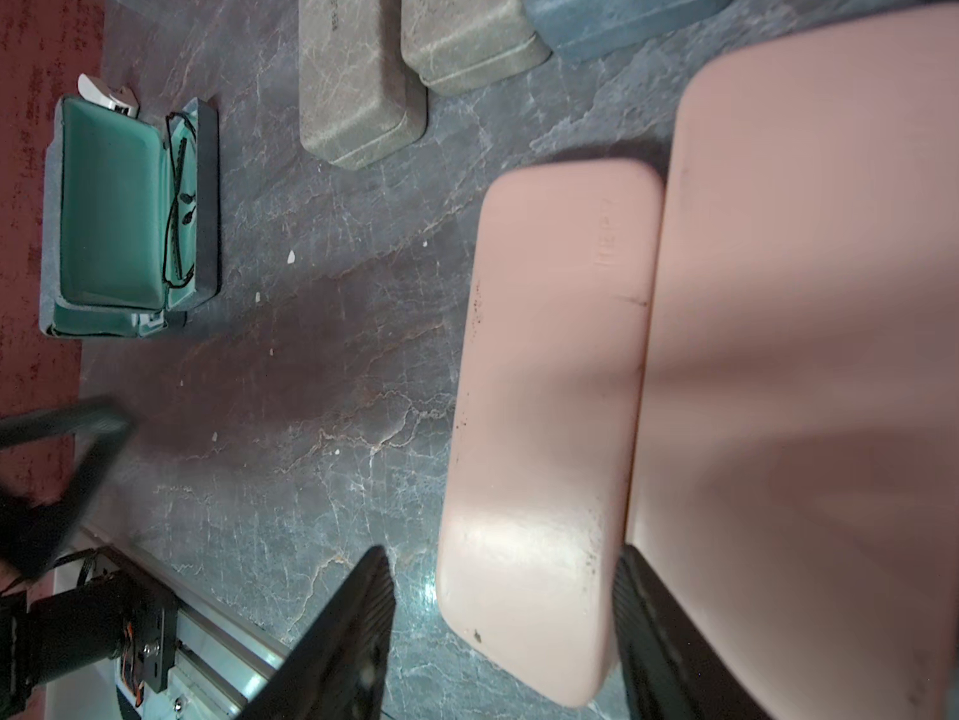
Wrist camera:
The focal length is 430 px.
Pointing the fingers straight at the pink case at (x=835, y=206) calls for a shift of 3.1 in right and 2.6 in up.
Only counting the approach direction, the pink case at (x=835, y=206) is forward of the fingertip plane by 1.6 in.
